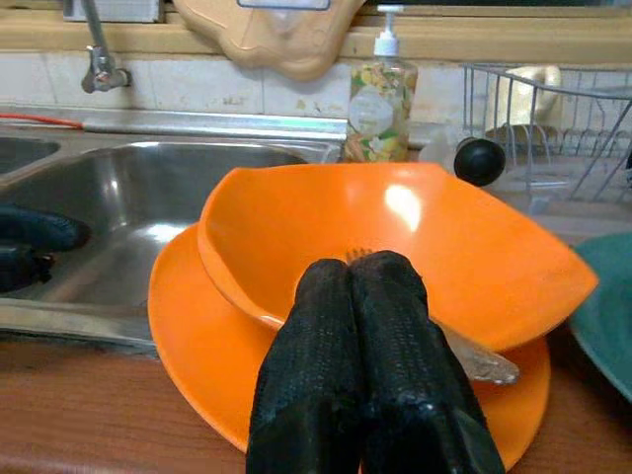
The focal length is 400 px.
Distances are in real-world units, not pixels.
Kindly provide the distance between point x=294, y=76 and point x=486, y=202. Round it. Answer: approximately 43 cm
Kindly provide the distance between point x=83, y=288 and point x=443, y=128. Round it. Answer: approximately 55 cm
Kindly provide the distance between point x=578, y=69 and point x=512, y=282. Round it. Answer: approximately 49 cm
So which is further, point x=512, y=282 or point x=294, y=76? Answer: point x=294, y=76
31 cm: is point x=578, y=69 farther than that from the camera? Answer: yes
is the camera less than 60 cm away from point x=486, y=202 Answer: yes
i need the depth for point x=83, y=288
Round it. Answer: approximately 53 cm
